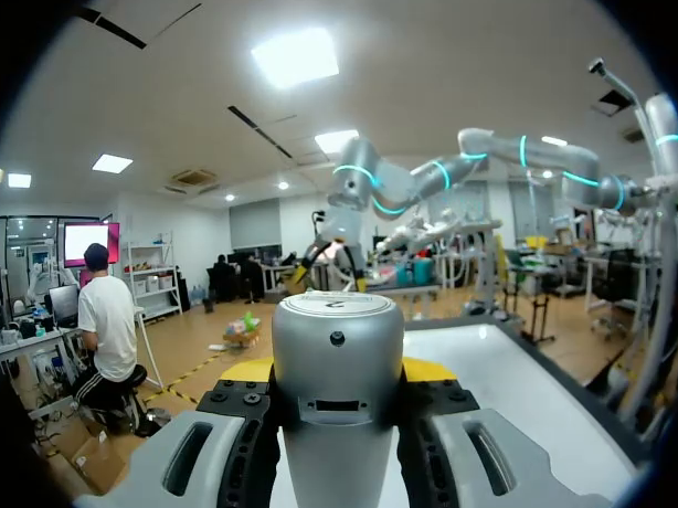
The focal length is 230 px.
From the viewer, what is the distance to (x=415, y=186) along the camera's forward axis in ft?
1.757

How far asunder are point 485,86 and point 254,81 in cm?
231.1

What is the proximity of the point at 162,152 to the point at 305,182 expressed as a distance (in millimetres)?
2952

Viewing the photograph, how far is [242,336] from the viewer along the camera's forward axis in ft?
7.703

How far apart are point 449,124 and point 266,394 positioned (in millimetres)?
3486

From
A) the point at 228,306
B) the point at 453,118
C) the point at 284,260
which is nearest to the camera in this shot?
the point at 453,118

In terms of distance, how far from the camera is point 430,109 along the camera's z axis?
2.289 m

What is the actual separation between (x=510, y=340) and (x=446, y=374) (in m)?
0.641

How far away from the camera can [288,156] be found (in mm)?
3481

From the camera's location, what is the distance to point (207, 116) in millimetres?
1942

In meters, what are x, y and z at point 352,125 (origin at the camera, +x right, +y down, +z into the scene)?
(0.174, -1.676, 2.717)

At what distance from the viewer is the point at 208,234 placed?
514.0cm

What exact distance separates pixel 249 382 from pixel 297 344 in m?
0.027

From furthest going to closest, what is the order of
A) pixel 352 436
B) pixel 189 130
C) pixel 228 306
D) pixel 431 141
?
1. pixel 228 306
2. pixel 431 141
3. pixel 189 130
4. pixel 352 436

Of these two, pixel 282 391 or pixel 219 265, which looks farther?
pixel 219 265

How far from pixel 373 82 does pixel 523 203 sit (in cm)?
413.6

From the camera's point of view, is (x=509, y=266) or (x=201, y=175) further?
(x=201, y=175)

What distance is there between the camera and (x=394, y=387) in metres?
0.075

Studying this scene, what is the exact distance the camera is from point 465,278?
14.483 ft

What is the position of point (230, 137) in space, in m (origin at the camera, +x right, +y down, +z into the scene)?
(-1.415, -1.520, 2.538)

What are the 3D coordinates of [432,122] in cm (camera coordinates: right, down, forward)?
(123.2, -176.8, 258.4)

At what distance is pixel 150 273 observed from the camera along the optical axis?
11.567ft

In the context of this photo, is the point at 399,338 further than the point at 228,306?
No
